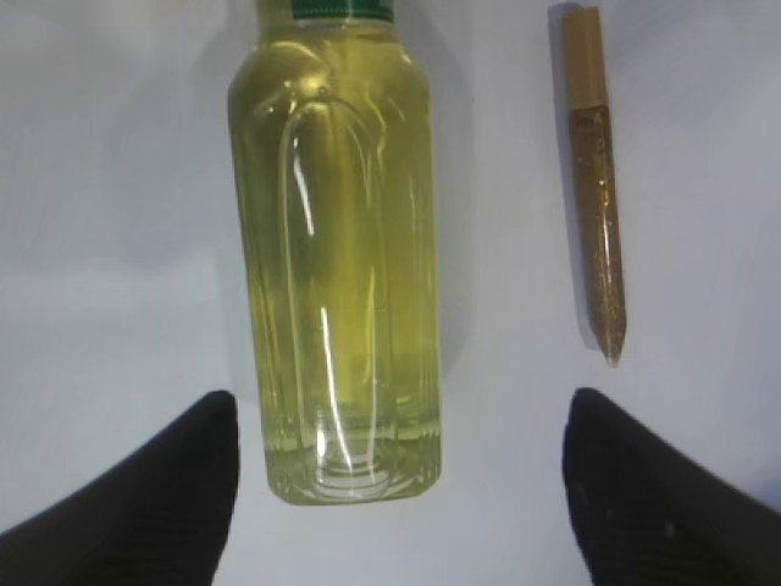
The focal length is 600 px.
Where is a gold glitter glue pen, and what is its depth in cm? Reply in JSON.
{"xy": [590, 131], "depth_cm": 21.3}
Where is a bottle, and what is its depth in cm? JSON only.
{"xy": [330, 97], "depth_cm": 16.3}
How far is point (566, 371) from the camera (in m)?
0.249
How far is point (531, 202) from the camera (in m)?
0.230
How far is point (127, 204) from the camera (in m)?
0.224
